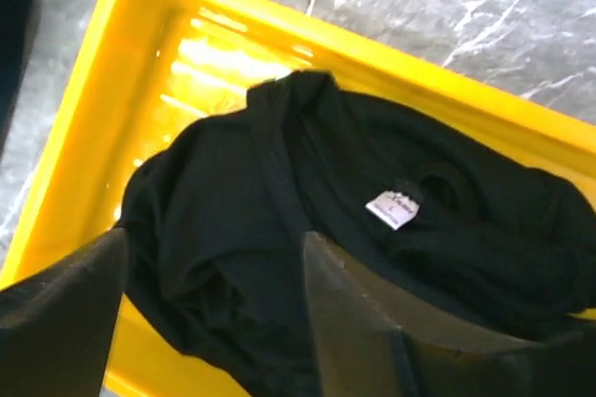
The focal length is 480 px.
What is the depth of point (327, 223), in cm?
25.4
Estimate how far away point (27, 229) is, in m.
0.301
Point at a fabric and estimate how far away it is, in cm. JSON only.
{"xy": [502, 248], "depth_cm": 23.6}
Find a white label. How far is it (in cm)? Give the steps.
Location: (395, 210)
Edge pixels: (378, 195), (410, 220)
Span in pixels = √((410 - 378)² + (220 - 195)²) = 41 px
True span ≈ 2.1 cm
Depth = focal length × true span / span in pixels = 480 × 2.1 / 41 = 24.6 cm
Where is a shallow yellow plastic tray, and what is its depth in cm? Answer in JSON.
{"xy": [178, 42], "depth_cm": 32.9}
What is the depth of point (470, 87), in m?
0.233
